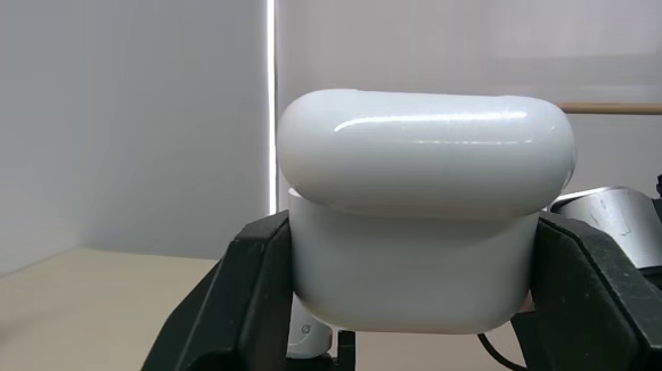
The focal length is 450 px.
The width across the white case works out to 4.8cm.
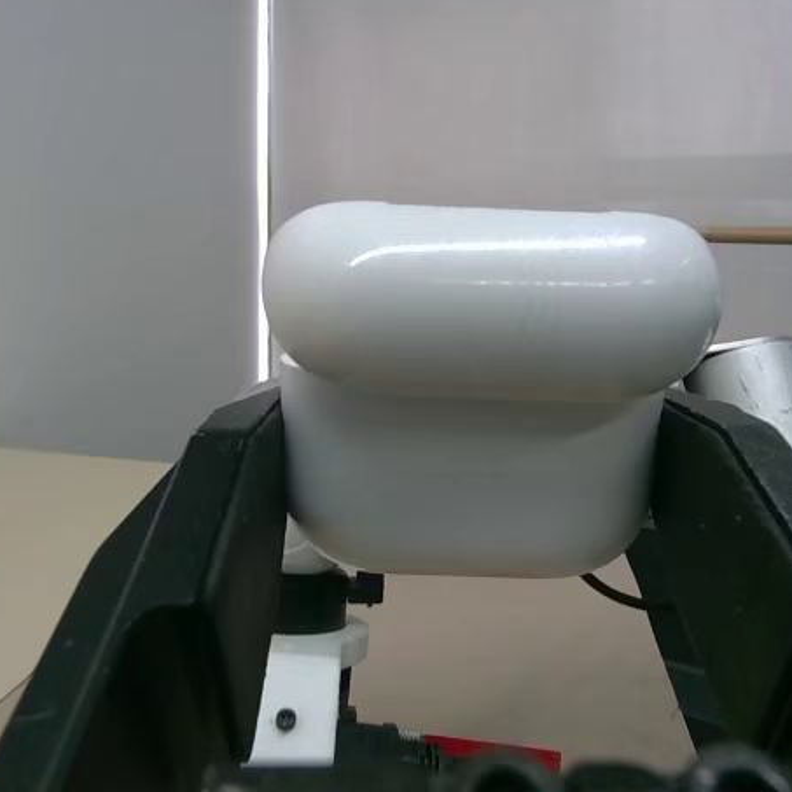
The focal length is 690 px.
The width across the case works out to 4.8cm.
